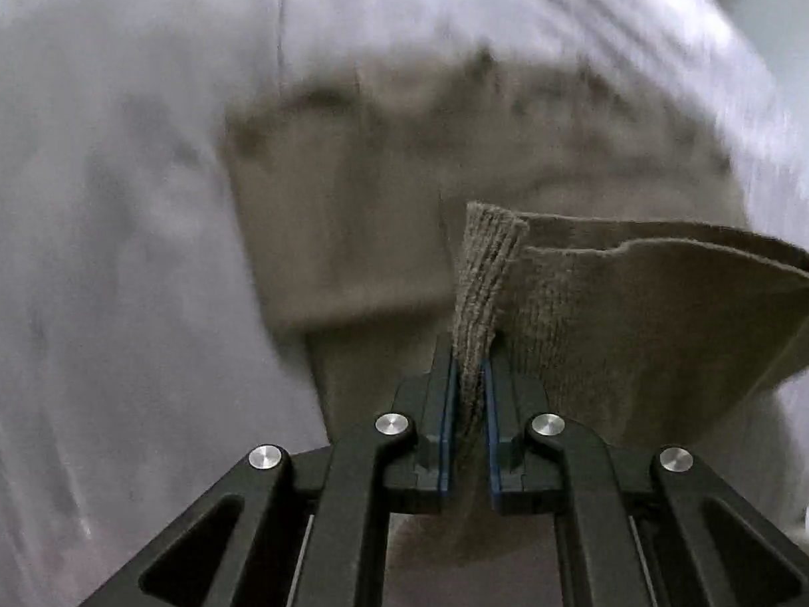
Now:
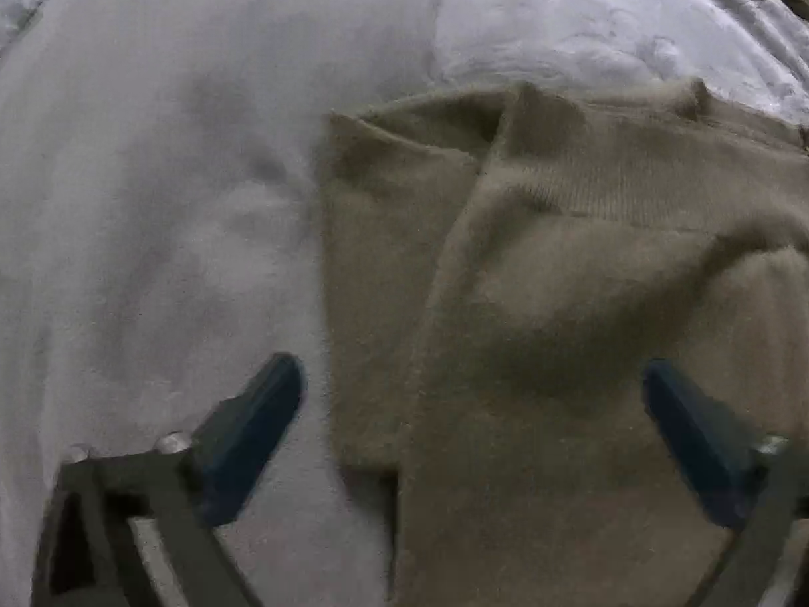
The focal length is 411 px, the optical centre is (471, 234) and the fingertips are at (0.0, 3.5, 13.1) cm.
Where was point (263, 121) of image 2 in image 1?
[177, 124]
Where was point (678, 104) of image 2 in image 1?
[466, 70]
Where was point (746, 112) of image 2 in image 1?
[529, 66]
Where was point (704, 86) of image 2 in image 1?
[489, 51]
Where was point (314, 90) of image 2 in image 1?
[208, 97]
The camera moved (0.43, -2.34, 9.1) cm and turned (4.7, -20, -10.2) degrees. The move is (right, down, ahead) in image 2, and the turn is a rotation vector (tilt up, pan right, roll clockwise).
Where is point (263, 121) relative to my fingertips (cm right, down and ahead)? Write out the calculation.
Same point in image 1: (177, 124)
Lens distortion: too large to triangulate
Depth ≈ 16.6 cm
Right of the camera ≈ -9.5 cm
Down from the camera ≈ -5.1 cm
From the fingertips = (right, down, depth) − fingertips = (-9.5, -5.1, 16.6) − (0.0, 3.5, 13.1) = (-9.5, -8.6, 3.5) cm
Would closing now pinch that exact spot? no
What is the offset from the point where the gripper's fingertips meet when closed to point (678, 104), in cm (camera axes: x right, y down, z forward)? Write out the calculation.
Same point in image 1: (466, 70)
Lens distortion: too large to triangulate
Depth ≈ 21.5 cm
Right of the camera ≈ 12.4 cm
Down from the camera ≈ -7.8 cm
From the fingertips = (right, down, depth) − fingertips = (12.4, -7.8, 21.5) − (0.0, 3.5, 13.1) = (12.4, -11.3, 8.4) cm
Would closing now pinch that exact spot? no
